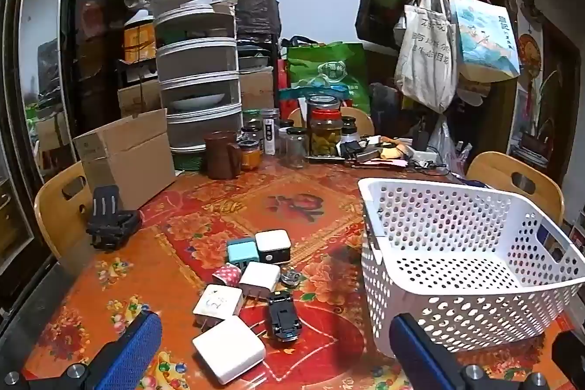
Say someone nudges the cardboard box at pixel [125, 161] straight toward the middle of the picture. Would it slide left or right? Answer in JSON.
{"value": "right"}

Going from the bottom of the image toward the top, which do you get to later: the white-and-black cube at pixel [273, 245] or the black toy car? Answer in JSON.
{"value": "the white-and-black cube"}

